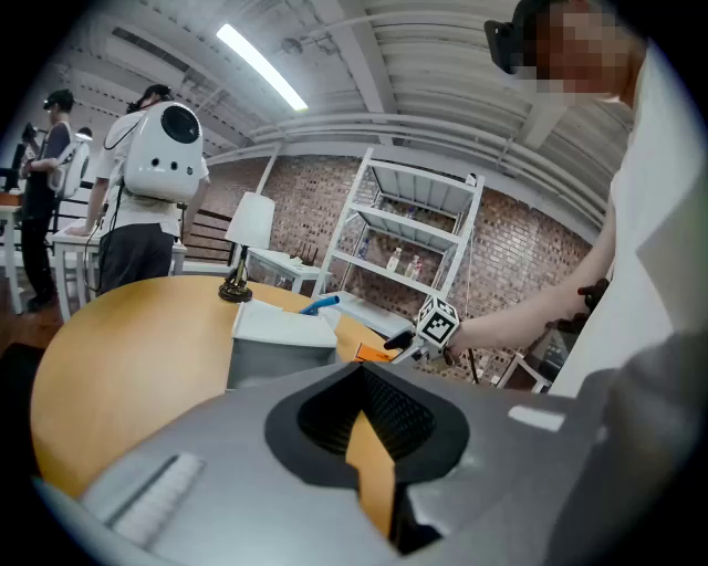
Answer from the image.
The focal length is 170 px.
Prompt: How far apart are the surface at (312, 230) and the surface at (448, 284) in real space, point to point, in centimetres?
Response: approx 173.1 centimetres

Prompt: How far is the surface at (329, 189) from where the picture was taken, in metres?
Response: 2.028 metres, roughly.

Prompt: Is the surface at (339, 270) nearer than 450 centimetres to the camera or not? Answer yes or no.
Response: yes

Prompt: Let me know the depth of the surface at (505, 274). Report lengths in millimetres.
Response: Depth: 1365 millimetres.

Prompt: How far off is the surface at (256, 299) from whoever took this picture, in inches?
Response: The camera is 24.0 inches from the surface at (256, 299).

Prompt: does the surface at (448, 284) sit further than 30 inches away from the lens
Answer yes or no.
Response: yes

